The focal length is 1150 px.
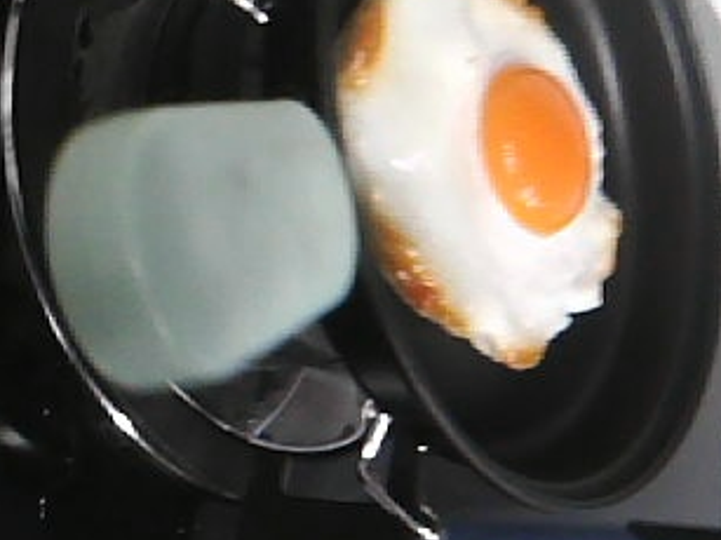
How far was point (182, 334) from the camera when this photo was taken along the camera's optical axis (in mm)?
120

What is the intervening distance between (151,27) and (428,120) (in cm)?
6.9

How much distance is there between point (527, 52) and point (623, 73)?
0.197ft

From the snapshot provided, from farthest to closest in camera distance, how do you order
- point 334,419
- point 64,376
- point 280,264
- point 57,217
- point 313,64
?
point 334,419, point 64,376, point 313,64, point 280,264, point 57,217

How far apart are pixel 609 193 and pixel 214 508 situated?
0.136 m

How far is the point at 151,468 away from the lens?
0.859 feet

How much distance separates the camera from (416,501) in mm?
239

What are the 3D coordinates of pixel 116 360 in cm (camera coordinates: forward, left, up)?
(12.0, 2.5, -0.9)

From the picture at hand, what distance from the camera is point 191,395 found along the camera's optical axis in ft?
0.864

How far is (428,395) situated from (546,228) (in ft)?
0.259

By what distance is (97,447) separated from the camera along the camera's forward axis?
0.252 metres

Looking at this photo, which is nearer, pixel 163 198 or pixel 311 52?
pixel 163 198

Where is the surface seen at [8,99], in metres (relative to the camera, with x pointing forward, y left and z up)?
(0.233, 0.071, 0.034)

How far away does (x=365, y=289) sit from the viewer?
0.200 metres

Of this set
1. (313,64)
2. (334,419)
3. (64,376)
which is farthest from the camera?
(334,419)

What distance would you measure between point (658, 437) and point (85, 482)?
131 millimetres

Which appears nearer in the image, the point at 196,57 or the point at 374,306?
the point at 374,306

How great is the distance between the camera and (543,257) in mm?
271

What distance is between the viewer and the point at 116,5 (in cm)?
24.6

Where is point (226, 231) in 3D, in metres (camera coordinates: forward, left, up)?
(0.133, 0.015, 0.004)

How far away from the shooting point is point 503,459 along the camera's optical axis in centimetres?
25.0

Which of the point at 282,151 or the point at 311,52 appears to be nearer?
the point at 282,151

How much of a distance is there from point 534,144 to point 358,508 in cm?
9.0
